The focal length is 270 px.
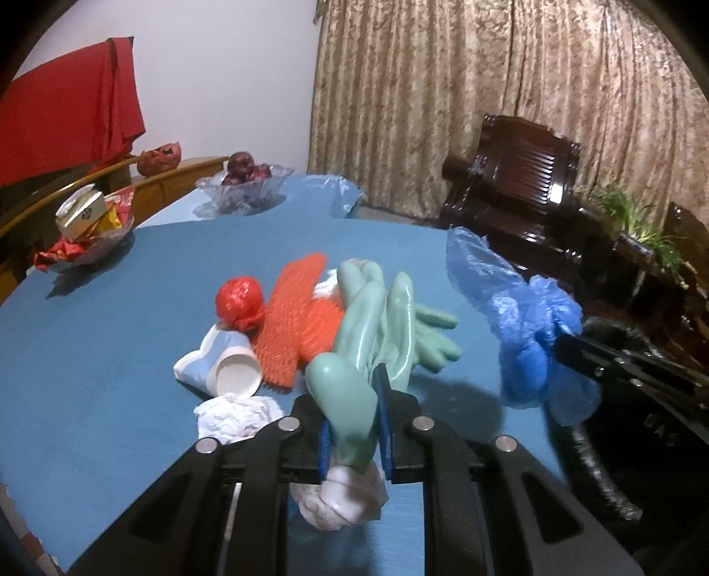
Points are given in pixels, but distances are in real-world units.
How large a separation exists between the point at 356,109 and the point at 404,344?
7.929 ft

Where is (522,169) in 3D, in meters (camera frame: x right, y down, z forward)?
(1.077, -0.850, 1.350)

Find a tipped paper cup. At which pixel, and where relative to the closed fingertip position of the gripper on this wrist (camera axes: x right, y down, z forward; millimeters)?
(235, 377), offset (-101, 30, 78)

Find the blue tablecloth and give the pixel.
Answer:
(111,355)

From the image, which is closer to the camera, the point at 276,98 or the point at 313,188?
the point at 313,188

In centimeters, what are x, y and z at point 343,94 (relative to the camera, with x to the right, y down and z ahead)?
(-9.9, -180.9, 186.7)

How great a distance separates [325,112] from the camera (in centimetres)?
204.2

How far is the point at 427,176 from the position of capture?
6.416 ft

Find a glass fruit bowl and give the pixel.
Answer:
(244, 186)

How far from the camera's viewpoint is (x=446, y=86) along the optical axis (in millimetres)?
1478

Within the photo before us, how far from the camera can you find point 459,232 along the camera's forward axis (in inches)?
6.55

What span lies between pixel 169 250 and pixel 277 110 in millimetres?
1989

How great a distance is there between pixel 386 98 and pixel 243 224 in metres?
1.974

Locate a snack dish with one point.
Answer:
(89, 239)

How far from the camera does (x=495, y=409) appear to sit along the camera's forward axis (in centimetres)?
22.6

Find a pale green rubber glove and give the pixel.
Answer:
(372,328)

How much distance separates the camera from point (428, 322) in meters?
0.313

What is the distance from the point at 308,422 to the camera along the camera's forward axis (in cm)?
8.2

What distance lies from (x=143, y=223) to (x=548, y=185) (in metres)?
2.031

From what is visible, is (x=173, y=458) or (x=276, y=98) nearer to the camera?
(x=173, y=458)

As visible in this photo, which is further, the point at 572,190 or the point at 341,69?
the point at 341,69

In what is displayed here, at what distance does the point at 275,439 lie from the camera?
6.9cm

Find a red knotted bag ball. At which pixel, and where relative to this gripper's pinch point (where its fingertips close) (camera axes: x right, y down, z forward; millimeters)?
[239,304], offset (-105, -32, 102)
